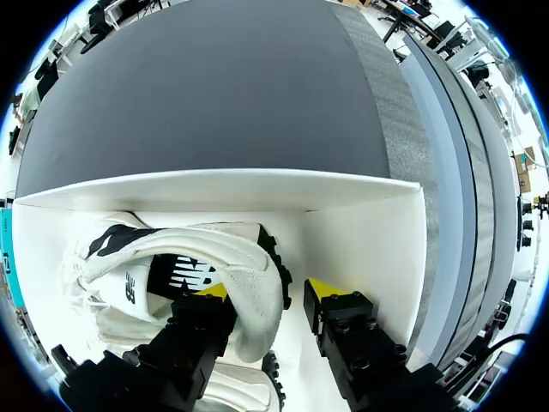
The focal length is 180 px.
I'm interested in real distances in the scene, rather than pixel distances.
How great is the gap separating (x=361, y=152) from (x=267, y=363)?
11.05 inches

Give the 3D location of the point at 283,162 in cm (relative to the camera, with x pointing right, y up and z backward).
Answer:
(1.1, 5.1, -18.7)

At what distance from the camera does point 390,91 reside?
0.701ft

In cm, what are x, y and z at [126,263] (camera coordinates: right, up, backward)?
(-11.3, -4.0, -10.2)

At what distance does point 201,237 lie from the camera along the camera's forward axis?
102 millimetres

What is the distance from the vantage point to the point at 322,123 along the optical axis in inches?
7.65

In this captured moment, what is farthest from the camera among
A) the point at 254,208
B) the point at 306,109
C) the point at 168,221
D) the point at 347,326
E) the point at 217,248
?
the point at 306,109

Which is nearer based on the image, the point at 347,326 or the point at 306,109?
the point at 347,326

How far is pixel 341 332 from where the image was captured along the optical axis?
2.29 inches

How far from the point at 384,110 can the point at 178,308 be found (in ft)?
1.067

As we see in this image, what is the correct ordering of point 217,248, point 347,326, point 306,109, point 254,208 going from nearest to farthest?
point 347,326 < point 217,248 < point 254,208 < point 306,109

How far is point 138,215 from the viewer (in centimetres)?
16.8

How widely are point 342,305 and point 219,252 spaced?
6.7 centimetres

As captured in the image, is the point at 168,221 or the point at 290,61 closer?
the point at 168,221

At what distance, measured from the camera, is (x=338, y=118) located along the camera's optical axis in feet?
0.646

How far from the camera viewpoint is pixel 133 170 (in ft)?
0.567

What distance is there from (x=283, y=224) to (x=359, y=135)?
0.490 feet

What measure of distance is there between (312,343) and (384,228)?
15.6cm

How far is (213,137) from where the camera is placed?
0.601ft

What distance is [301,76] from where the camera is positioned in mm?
199

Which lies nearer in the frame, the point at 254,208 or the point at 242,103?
the point at 254,208

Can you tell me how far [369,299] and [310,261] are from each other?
0.328 ft

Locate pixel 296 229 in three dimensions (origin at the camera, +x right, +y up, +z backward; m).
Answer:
(0.024, -0.019, -0.181)
